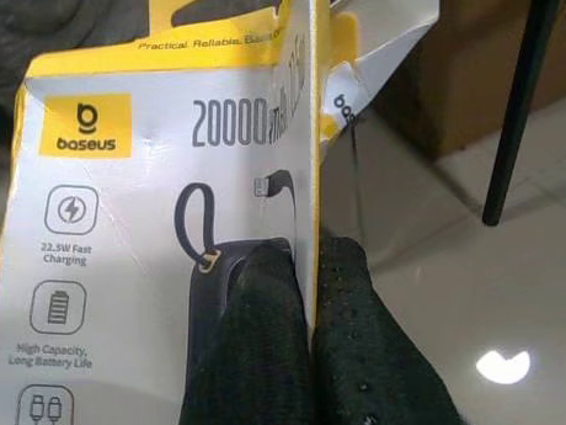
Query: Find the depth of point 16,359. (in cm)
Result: 11.2 centimetres
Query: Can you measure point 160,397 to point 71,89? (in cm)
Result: 8.0 centimetres
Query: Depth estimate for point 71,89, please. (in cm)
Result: 12.8 centimetres
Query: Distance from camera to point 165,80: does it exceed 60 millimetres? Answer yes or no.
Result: yes
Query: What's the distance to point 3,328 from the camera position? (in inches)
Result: 4.5 inches
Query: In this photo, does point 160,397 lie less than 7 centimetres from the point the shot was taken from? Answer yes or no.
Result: no
